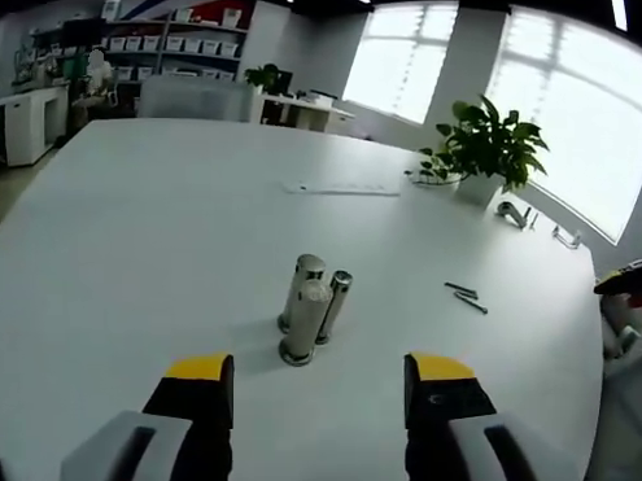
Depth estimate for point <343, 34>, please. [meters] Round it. ~3.82 m
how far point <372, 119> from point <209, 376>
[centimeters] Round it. ~384 cm
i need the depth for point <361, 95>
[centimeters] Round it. ~368 cm
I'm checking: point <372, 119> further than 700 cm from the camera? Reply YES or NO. NO
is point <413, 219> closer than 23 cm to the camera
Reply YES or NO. NO
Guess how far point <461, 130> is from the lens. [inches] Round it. ~28 in
